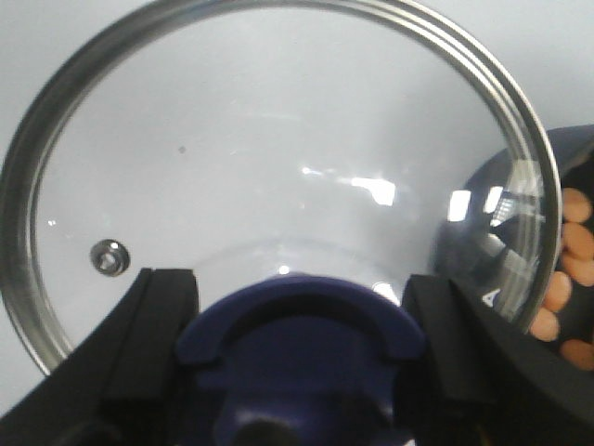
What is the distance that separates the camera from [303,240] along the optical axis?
0.899ft

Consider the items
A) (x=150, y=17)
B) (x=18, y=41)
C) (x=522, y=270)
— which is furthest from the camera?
(x=18, y=41)

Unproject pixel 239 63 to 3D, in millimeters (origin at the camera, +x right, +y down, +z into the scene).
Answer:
(-33, -79, 262)

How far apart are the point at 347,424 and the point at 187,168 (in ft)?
0.65

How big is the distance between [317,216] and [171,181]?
8.8 centimetres

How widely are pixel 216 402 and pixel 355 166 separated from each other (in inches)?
8.04

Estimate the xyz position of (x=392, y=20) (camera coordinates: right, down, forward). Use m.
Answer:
(0.030, -0.058, 0.147)

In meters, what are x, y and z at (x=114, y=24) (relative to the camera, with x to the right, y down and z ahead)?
(-0.057, -0.056, 0.144)

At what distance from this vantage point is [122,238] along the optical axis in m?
0.26

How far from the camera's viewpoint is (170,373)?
0.08 m

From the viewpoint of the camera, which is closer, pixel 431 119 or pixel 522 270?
pixel 522 270

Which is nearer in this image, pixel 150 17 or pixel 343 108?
pixel 150 17

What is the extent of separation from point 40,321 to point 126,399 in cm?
9.6

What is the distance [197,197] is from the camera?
26.4 centimetres

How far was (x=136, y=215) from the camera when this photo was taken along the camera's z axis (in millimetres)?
260

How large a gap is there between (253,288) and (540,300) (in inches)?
5.00

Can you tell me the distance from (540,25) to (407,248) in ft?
0.52

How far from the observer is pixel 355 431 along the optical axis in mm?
91

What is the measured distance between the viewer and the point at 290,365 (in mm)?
89

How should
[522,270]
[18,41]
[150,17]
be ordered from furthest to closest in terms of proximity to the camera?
[18,41]
[522,270]
[150,17]

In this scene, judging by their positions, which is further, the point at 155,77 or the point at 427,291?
the point at 155,77

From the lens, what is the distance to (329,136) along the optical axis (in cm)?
27.3

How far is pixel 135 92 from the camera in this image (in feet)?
0.84
